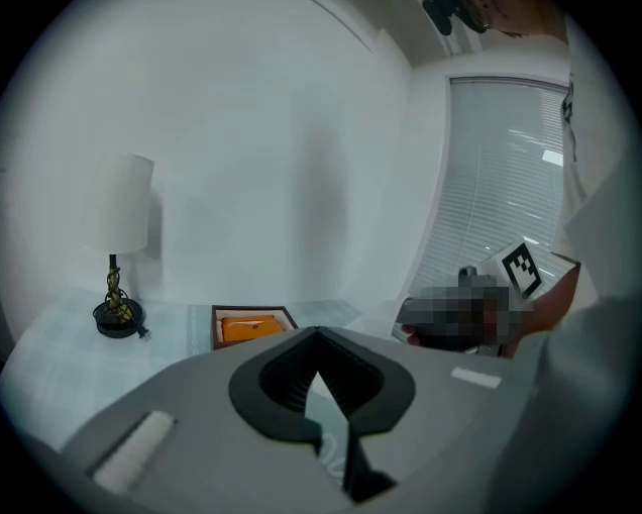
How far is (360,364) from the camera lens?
0.06 metres

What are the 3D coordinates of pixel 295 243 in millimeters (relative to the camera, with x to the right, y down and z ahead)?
(-97, -50, 567)

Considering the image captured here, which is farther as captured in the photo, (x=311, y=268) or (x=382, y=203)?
(x=382, y=203)

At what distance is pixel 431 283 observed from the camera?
23.00 inches

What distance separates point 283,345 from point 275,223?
464 mm

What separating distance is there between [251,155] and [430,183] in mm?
777

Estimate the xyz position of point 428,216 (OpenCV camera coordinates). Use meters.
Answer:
(0.504, -0.190, 0.617)

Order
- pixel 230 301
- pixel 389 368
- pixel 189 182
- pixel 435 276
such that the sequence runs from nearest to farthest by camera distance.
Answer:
pixel 389 368 → pixel 189 182 → pixel 230 301 → pixel 435 276

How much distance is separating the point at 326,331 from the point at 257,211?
17.37 inches

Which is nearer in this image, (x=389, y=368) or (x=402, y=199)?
(x=389, y=368)

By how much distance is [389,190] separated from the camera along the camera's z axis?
0.76 metres

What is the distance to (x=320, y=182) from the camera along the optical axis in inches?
21.37

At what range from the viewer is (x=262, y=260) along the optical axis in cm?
50.6

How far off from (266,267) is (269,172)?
0.32 meters

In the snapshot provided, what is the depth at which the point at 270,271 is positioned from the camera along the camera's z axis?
536 millimetres

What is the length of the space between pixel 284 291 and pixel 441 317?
0.56 meters

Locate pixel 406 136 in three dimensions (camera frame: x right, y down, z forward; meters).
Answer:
(0.495, -0.698, 0.678)

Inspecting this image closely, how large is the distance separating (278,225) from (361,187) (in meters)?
0.45

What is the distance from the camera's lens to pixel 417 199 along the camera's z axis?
65.3 centimetres

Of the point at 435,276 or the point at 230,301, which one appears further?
the point at 435,276

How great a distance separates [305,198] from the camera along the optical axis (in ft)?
1.74

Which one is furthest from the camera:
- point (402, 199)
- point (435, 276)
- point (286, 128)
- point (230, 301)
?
point (402, 199)

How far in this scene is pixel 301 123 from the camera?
1.355 feet
